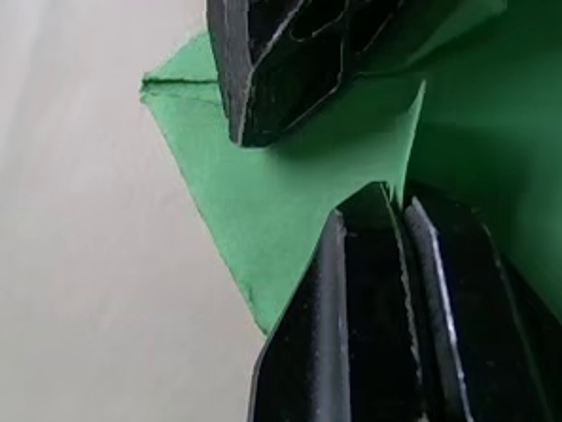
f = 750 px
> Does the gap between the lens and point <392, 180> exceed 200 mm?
no
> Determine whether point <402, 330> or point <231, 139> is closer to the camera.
point <402, 330>
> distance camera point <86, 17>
148 mm
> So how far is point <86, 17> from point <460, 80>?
81 mm
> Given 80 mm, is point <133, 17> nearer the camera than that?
no
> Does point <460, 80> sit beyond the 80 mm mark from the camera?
yes
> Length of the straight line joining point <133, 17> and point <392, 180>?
66 mm
